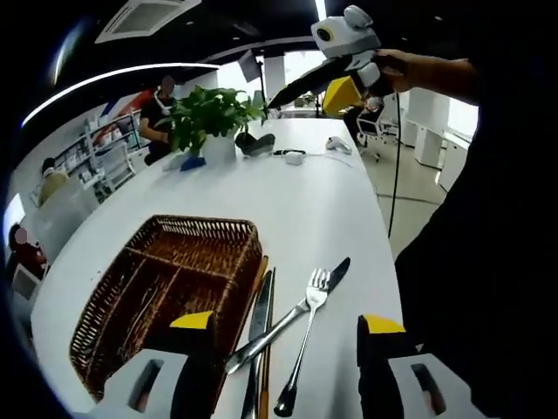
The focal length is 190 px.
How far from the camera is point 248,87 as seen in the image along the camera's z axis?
13.021 feet

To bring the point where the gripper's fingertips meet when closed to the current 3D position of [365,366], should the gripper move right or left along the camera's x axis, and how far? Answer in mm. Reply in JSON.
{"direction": "right", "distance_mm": 37}

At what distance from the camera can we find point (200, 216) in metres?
0.38

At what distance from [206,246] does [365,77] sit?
0.33 m

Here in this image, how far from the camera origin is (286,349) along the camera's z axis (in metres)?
0.17

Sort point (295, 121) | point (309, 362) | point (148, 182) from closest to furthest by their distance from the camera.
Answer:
point (309, 362)
point (148, 182)
point (295, 121)

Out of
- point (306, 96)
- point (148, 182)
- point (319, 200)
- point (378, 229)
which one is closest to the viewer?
point (378, 229)

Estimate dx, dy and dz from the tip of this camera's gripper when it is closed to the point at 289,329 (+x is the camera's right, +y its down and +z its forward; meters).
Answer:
(0.003, 0.067, 0.067)

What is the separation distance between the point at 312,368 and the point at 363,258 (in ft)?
0.57

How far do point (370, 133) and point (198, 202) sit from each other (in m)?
2.60

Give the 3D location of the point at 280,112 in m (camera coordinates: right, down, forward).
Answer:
(-0.166, -2.015, 2.770)

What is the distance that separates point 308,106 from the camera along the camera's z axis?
328.0cm

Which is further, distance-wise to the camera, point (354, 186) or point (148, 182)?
point (148, 182)

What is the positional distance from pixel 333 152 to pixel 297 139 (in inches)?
10.80

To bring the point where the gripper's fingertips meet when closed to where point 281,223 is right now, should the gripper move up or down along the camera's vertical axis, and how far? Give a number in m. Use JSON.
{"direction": "up", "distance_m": 0.059}

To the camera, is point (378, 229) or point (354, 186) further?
point (354, 186)

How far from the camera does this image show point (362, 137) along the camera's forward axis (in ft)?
8.42

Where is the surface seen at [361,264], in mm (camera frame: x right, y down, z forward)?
(107, 54, 258)

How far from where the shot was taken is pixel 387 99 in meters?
3.33

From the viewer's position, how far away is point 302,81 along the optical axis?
217 millimetres

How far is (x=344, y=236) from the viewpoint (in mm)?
306

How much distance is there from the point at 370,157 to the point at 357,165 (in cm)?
249.8

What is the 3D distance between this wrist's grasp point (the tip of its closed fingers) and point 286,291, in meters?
0.11

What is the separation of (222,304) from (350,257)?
0.637 ft

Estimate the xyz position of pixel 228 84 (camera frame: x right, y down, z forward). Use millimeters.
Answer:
(-1781, -4185, 3963)

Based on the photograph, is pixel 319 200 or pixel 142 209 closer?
pixel 319 200

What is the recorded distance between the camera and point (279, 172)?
1.727ft
